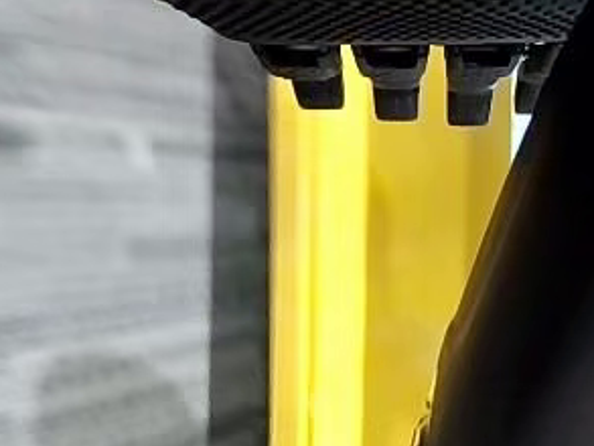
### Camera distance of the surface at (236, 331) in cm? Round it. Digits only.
86

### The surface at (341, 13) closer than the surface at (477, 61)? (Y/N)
Y

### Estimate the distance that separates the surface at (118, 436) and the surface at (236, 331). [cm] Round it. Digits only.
17

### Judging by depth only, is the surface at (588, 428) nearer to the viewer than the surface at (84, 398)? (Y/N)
Y

